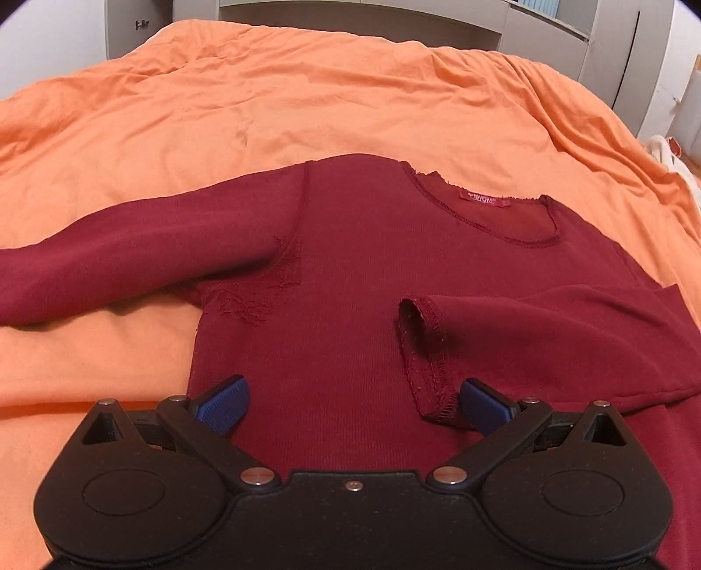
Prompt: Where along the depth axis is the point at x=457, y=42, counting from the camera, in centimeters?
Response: Approximately 117.3 cm

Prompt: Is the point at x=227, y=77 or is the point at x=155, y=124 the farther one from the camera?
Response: The point at x=227, y=77

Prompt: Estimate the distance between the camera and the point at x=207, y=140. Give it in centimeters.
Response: Approximately 32.8 cm

